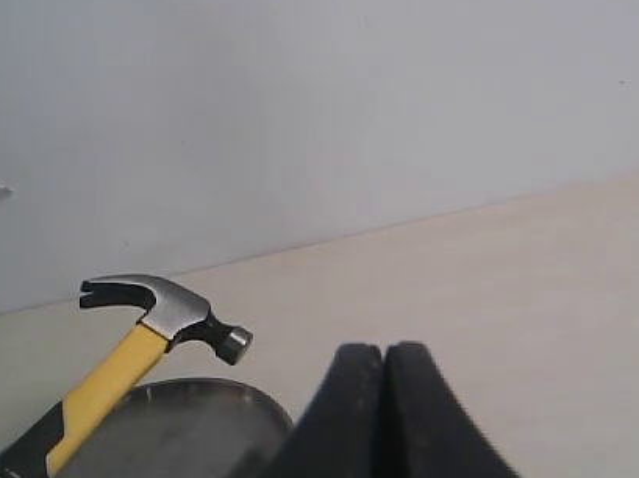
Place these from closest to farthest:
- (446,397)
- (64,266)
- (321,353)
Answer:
(446,397)
(321,353)
(64,266)

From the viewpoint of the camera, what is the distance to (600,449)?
0.387 m

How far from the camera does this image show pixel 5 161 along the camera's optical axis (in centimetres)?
67.6

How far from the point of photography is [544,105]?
1.931 feet

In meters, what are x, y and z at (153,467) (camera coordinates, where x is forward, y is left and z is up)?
(0.487, 0.099, -0.137)

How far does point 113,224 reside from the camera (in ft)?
2.299

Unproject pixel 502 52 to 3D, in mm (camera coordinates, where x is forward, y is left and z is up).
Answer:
(568, -138, 141)

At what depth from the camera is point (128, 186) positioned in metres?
0.676

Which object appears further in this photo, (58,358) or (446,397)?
(58,358)

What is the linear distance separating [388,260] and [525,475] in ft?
0.847

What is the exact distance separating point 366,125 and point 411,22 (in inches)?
3.68

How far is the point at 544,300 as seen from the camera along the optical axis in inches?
19.97

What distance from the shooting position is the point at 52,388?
2.033ft

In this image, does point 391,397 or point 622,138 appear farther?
point 622,138

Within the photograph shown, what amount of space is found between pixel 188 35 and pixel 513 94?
0.255 m

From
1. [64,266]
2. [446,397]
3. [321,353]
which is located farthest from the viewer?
[64,266]

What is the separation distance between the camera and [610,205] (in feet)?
1.916

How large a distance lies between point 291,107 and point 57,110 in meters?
0.192

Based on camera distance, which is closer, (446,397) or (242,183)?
(446,397)

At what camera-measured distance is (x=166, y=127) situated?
63.9cm

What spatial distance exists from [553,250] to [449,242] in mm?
91

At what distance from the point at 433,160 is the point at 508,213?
7.6 centimetres

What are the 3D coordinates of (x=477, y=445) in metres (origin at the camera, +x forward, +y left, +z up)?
(0.087, -0.018, -0.023)
